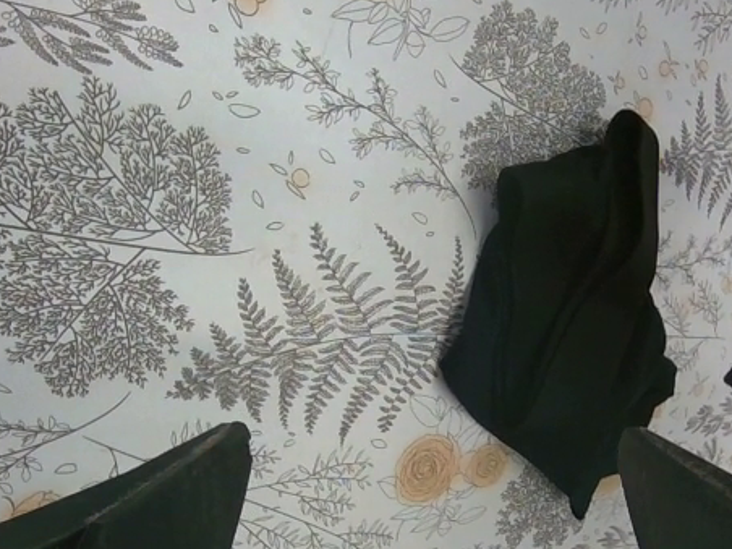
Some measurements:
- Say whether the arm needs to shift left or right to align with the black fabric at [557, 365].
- Right.
